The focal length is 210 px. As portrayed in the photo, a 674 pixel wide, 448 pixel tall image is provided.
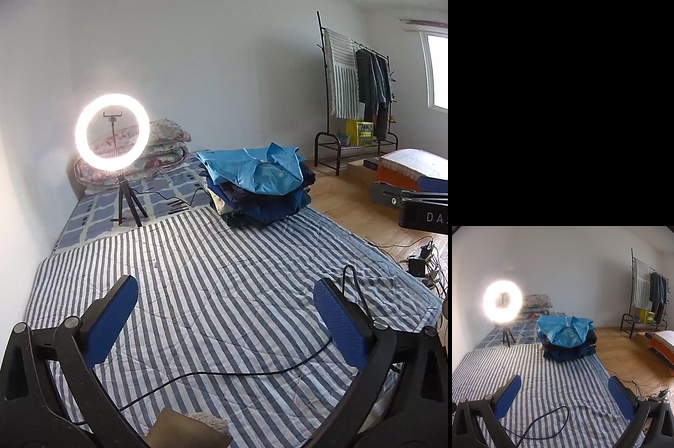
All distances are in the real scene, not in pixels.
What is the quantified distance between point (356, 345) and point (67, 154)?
1.544m

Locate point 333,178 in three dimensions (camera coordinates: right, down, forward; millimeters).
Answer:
(1097, -452, 1904)

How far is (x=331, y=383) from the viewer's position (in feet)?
0.805

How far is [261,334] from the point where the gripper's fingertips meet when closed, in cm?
29.6

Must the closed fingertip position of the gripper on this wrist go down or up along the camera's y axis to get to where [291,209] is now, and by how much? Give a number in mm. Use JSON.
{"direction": "up", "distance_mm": 74}

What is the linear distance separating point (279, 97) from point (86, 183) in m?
1.983

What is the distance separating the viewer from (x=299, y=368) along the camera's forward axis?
11.21 inches

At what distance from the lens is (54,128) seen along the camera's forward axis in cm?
88.5

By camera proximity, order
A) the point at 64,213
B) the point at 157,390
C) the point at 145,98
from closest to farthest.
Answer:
1. the point at 157,390
2. the point at 64,213
3. the point at 145,98

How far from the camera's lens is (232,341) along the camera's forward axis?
0.354m

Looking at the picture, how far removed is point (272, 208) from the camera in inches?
23.89

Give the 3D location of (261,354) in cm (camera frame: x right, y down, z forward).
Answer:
(6.7, 23.1, 32.3)

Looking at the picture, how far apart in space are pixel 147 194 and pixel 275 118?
5.413ft

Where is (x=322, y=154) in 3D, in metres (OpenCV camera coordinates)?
(1.155, -0.807, 2.230)

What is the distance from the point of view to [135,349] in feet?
1.099

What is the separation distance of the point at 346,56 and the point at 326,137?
1.040 metres

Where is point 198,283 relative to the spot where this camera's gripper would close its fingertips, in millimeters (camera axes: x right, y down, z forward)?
(-58, 109, 353)

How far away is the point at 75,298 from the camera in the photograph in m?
0.447

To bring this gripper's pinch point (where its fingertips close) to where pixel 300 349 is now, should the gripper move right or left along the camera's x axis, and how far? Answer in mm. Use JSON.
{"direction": "right", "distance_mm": 137}

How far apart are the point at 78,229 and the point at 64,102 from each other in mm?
1043

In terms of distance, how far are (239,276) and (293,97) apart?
7.289ft

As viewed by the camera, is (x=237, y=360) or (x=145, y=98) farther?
(x=145, y=98)

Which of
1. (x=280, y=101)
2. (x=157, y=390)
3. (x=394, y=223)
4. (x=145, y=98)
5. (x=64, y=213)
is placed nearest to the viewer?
(x=157, y=390)

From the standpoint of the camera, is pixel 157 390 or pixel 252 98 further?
pixel 252 98

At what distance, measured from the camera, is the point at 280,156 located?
643 millimetres

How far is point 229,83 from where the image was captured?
1.707 m
